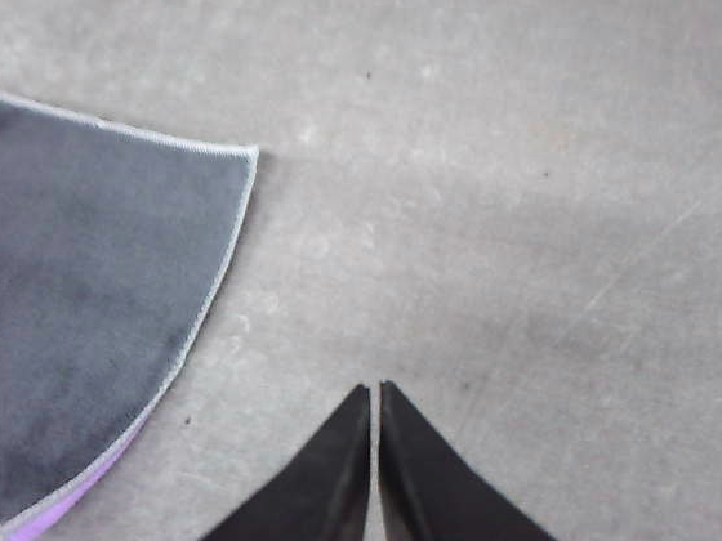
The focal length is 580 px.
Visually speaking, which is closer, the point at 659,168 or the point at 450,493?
the point at 450,493

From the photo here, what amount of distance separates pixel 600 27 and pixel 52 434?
403 mm

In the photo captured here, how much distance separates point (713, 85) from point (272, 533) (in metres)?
0.374

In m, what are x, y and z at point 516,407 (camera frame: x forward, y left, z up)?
(0.288, -0.077, -0.068)

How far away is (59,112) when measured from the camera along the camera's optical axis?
0.405 meters

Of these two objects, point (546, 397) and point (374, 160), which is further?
point (374, 160)

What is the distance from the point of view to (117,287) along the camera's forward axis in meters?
0.347

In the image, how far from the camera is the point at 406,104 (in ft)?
1.209

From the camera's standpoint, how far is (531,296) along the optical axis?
0.308 meters

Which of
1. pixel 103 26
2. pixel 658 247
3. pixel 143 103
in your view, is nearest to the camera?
pixel 658 247

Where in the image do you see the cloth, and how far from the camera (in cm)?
[67,305], 34.7 cm

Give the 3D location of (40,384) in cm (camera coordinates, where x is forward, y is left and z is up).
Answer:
(33.0, 17.7, -6.3)

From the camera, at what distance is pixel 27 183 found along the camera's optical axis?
1.273 feet

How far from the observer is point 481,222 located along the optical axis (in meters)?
0.329

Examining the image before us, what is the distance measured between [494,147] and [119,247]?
0.769ft

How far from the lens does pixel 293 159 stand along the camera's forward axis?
366 millimetres

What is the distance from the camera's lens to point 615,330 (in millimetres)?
295
